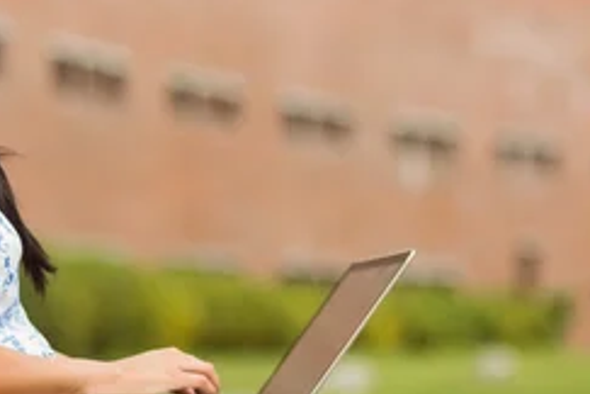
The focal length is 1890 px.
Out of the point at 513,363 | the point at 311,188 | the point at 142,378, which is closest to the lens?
the point at 142,378

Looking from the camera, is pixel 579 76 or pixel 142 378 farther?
pixel 579 76

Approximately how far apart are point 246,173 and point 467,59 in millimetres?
6765

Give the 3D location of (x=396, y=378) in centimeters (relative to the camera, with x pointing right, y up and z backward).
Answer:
(105, -187, -1945)

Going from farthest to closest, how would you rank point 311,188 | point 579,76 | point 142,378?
point 579,76
point 311,188
point 142,378

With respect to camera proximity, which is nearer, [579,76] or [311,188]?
[311,188]

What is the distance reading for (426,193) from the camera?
32.7 metres

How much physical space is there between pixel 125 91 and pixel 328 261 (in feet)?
19.1

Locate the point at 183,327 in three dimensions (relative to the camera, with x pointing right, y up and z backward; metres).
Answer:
(-1.33, -1.55, -22.49)

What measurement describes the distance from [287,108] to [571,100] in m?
8.60

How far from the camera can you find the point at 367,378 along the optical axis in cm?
1927

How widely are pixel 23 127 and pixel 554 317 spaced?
1349 centimetres

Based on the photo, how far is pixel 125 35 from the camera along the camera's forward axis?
25.9 metres

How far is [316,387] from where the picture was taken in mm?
2900

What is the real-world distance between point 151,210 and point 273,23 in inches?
176

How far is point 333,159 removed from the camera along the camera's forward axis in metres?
30.5

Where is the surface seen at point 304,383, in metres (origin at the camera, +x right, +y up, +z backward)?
(0.02, -0.30, -3.01)

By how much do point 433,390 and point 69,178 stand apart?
8.91 meters

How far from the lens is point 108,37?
2546 cm

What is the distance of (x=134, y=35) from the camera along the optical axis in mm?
26087

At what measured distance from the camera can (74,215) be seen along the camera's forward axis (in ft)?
80.9

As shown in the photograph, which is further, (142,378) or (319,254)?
(319,254)

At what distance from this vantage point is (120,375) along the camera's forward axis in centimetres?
287
